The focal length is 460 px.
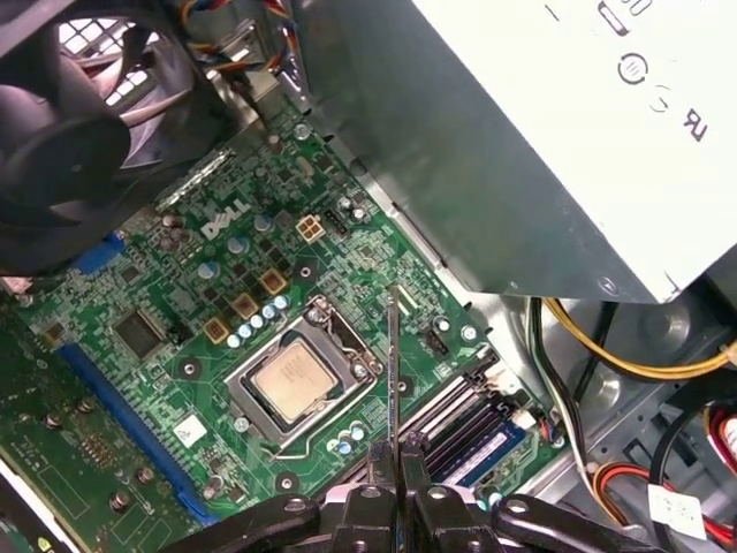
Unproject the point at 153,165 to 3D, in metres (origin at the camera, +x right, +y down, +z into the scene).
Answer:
(-0.080, -0.044, 0.171)

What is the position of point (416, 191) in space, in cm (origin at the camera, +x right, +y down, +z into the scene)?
(2.1, -3.8, 19.3)

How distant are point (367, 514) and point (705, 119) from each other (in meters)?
0.107

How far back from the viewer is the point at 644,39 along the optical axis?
0.091 metres

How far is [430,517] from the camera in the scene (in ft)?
0.312

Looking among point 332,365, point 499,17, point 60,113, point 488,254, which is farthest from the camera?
point 332,365

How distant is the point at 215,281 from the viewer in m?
0.228

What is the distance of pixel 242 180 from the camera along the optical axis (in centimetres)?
22.9

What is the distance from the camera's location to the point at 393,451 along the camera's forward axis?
143 millimetres

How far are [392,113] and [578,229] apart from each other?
77 millimetres

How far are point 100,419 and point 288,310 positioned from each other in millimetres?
97

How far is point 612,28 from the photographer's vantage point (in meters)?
0.091

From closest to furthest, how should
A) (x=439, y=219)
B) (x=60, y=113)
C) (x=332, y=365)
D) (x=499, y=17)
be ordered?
(x=499, y=17)
(x=60, y=113)
(x=439, y=219)
(x=332, y=365)

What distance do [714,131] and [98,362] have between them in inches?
9.98

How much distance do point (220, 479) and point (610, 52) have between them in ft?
0.763

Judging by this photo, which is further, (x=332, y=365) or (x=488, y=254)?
(x=332, y=365)

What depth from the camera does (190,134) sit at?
0.545 ft

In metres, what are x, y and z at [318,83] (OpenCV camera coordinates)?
(-0.021, -0.087, 0.199)

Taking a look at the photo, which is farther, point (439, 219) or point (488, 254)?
point (439, 219)

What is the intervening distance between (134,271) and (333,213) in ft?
0.339

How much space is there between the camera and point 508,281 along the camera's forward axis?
0.561 feet

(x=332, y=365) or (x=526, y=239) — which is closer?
(x=526, y=239)

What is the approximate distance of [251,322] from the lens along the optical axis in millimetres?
222
